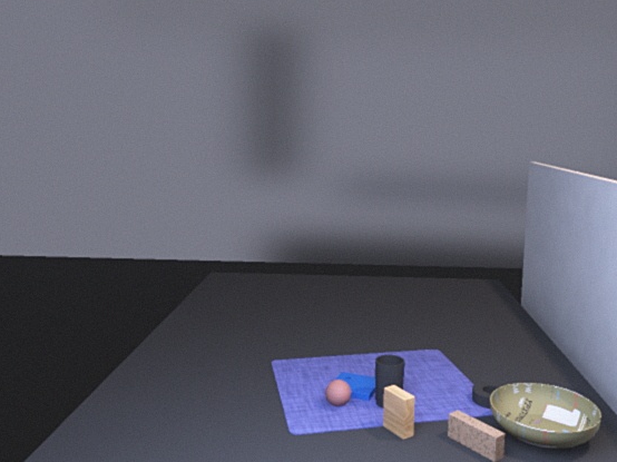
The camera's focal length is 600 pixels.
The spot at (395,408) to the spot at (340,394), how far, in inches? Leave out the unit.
4.4

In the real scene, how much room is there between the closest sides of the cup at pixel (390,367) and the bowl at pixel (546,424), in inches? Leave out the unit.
5.6

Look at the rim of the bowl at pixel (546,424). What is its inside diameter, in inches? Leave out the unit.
6.2

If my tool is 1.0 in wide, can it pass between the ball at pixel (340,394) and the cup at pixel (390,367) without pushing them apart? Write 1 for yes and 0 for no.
1

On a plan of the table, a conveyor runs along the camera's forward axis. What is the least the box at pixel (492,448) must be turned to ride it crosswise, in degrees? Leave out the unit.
55

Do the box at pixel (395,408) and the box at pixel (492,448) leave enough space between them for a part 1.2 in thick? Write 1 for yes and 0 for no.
1

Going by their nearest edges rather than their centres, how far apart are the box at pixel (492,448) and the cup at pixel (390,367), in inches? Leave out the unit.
4.3

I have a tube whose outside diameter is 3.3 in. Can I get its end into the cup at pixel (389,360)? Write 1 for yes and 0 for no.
0

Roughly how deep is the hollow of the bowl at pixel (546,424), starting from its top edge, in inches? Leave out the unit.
1.6

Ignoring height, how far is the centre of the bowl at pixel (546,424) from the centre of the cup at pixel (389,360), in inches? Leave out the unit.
9.8

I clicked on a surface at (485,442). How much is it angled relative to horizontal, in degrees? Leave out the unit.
90

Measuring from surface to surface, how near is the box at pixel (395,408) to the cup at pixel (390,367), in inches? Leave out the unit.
1.7

